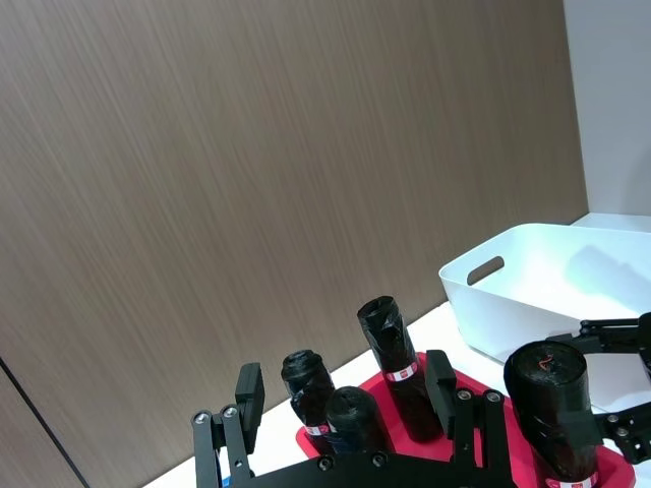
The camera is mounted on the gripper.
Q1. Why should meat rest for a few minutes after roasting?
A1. Resting helps the meat keep more of its juices when it is cut.

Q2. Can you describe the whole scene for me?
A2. Several black, cylinder-shaped items, some with red and white bands, stand on a red tray on a white surface. A white plastic bin with a handle slot is on the right, and a wood-grain panel fills much of the background. Black gripper parts reach in along the bottom and from the right.

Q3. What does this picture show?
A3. It shows black robot gripper parts near dark cylindrical items on a red tray, with a white bin beside them and a wood-grain panel behind.

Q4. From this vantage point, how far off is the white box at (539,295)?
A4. 60.7 cm

